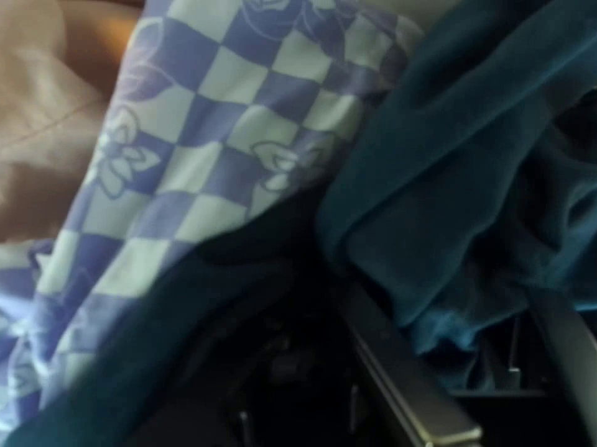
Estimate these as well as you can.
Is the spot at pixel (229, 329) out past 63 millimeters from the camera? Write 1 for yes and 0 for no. 1
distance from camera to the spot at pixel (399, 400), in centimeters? Looking through the camera, the spot at pixel (399, 400) is about 7.4 centimeters away.
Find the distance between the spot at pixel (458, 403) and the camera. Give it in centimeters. The spot at pixel (458, 403) lies at roughly 7.1 centimeters from the camera.
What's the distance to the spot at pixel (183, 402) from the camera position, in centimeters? In this image, the depth of the spot at pixel (183, 402) is roughly 8.6 centimeters.
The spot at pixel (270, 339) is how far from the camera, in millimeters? From the viewpoint of this photo, the spot at pixel (270, 339) is 106 millimeters away.
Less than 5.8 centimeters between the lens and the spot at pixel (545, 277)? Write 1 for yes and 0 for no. 0
